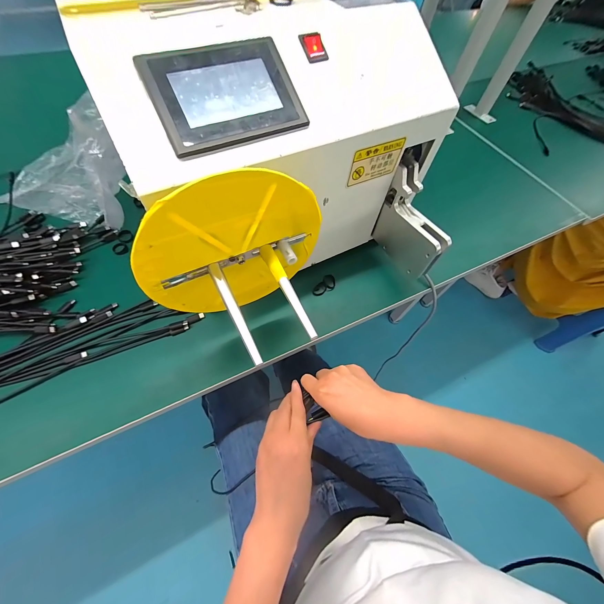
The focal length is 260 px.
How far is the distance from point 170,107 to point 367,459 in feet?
1.866

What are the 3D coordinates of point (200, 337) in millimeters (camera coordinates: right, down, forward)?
(-158, 56, 404)

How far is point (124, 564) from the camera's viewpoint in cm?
105.5

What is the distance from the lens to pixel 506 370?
1372mm

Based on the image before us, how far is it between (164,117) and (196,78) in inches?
2.04

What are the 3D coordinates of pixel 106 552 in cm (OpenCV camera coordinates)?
(-78.4, 100.3, 103.6)

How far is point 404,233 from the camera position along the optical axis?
406 mm

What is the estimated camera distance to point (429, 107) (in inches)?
12.33

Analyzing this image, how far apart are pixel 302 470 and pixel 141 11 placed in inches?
19.43

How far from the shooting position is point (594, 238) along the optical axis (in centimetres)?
82.3

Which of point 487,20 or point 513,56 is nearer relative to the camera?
point 487,20

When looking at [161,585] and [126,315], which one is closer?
[126,315]

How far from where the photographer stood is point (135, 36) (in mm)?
244

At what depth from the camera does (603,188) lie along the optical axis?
27.82 inches

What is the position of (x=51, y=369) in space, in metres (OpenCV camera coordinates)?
(-0.353, 0.095, 0.364)

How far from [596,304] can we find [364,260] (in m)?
1.064

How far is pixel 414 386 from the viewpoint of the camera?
1.653 m

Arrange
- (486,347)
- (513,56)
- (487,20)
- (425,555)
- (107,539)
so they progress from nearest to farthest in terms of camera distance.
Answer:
(425,555) < (487,20) < (513,56) < (107,539) < (486,347)

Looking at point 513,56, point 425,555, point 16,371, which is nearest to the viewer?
point 425,555

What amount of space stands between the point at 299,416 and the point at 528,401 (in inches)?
66.00

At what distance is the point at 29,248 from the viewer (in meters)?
0.413

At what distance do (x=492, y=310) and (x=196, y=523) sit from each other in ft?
5.702

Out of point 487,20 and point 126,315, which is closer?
point 126,315
